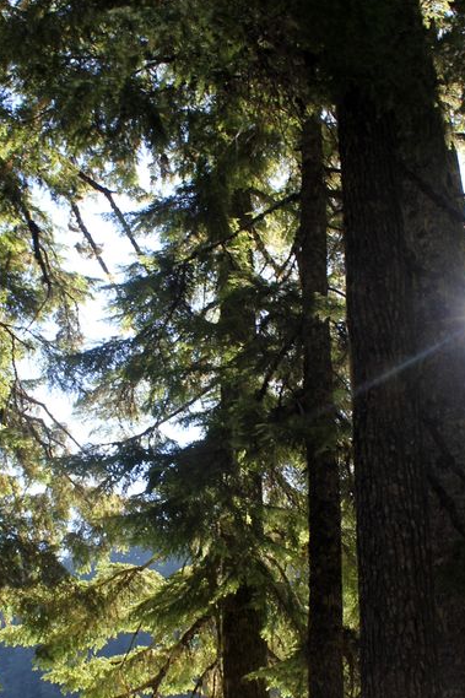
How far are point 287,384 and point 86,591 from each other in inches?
96.4

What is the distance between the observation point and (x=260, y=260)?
32.2 feet

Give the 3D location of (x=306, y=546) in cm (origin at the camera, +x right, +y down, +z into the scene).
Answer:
(63, 167, 792)

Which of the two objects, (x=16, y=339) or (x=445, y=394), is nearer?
(x=445, y=394)

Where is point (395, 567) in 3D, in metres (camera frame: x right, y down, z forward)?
(0.70, 0.94, 4.02)

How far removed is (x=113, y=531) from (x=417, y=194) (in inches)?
127

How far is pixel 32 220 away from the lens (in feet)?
24.2

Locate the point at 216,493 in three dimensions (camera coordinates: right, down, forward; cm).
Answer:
(-11, 100, 651)

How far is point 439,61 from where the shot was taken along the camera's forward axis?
15.3 feet

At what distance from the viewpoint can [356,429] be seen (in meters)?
4.34

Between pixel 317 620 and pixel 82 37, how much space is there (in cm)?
380

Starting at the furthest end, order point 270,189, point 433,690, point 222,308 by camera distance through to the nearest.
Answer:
point 270,189 → point 222,308 → point 433,690

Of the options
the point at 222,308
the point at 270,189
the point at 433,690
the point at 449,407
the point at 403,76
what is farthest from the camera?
the point at 270,189

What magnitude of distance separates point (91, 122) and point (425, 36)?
176cm

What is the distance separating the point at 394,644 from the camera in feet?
12.8

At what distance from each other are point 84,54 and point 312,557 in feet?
11.5

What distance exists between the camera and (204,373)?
307 inches

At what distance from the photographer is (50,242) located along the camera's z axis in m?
8.10

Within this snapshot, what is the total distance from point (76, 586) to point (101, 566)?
419 millimetres

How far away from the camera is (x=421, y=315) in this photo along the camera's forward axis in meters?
5.69

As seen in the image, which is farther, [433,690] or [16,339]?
[16,339]

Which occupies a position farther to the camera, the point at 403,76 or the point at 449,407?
the point at 449,407

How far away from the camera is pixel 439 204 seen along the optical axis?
5016 mm
